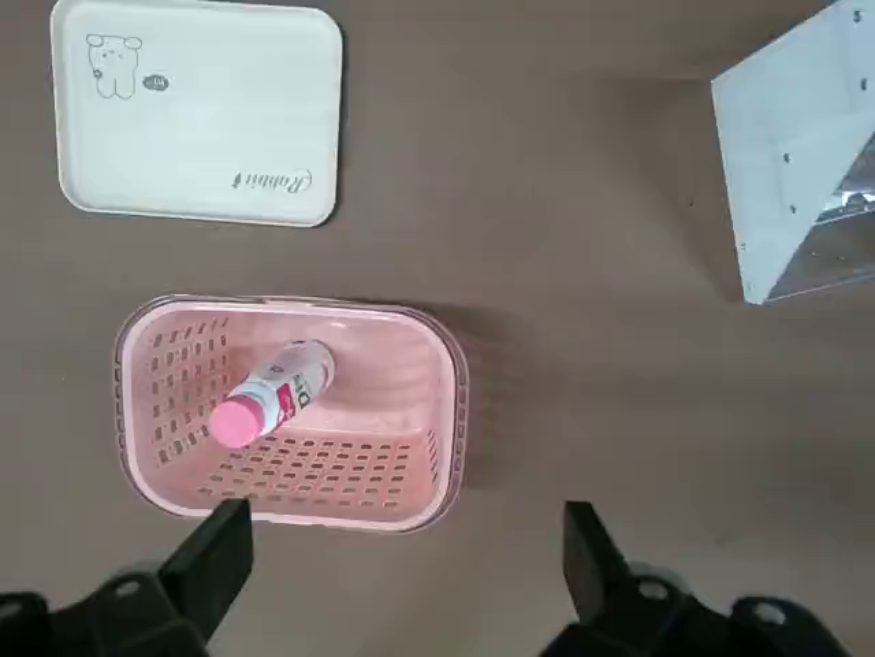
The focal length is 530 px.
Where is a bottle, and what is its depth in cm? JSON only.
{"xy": [275, 396], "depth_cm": 45.0}
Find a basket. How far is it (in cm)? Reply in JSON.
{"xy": [294, 513], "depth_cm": 47.1}
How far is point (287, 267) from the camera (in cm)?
59.8
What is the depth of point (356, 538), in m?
0.652
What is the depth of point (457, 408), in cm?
43.6
